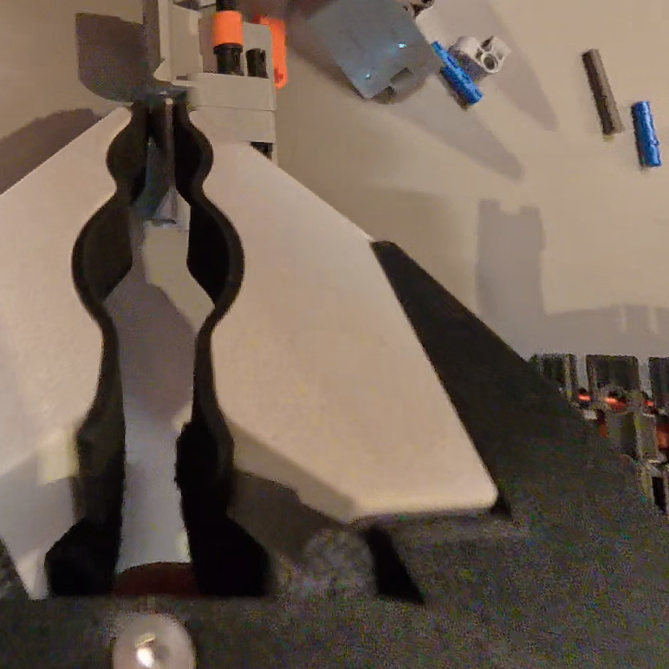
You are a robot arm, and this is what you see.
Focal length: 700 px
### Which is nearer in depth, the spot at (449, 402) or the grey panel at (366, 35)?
the spot at (449, 402)

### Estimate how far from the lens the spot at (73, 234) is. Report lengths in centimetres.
I'd say 8.9 cm.

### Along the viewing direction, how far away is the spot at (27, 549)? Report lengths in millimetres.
I'd say 73 mm.

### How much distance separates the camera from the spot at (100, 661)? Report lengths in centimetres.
Roughly 5.3 cm from the viewpoint.

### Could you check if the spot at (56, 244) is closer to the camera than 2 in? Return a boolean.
false

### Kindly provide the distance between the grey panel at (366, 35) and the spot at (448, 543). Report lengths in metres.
About 0.166 m apart.

